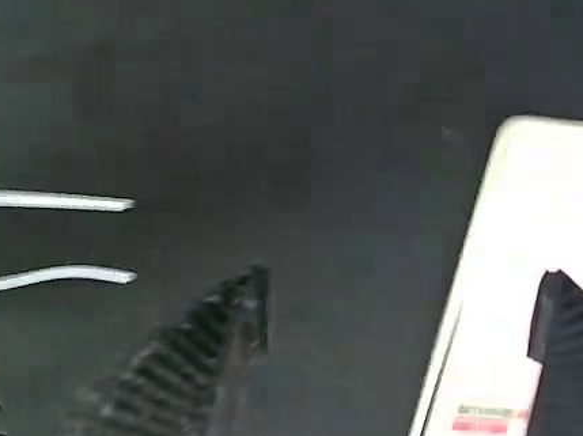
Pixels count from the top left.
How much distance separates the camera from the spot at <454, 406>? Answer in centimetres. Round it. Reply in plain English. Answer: The camera is separated from the spot at <454, 406> by 26 centimetres.
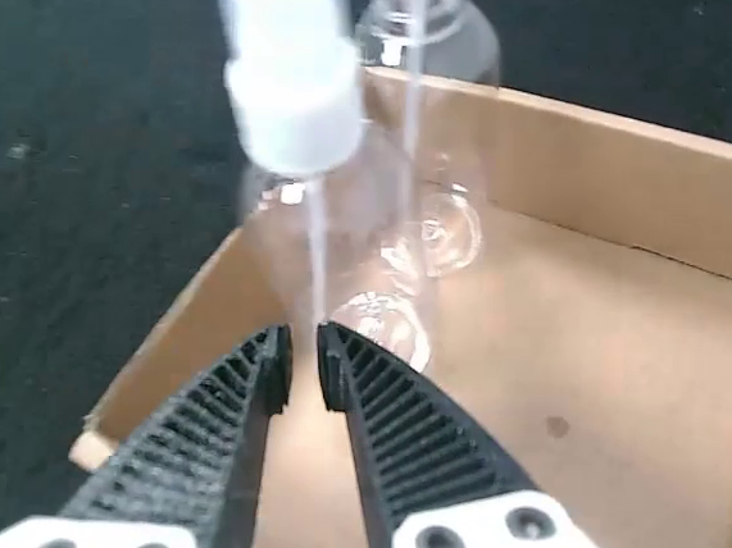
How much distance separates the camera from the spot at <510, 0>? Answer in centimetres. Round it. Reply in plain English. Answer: The camera is separated from the spot at <510, 0> by 28 centimetres.
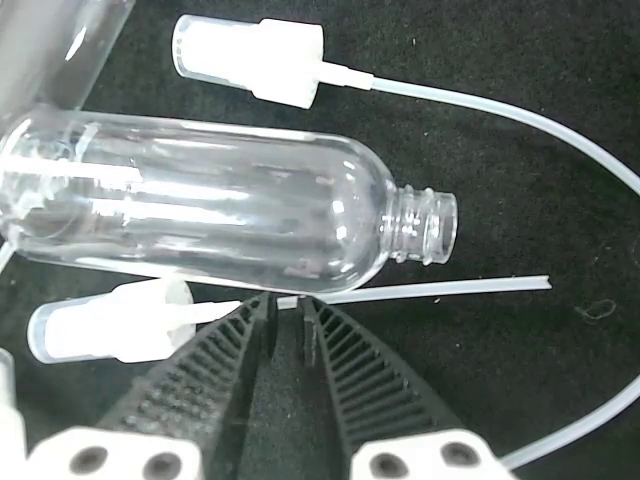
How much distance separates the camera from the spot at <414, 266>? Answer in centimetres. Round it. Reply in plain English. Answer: The camera is separated from the spot at <414, 266> by 15 centimetres.
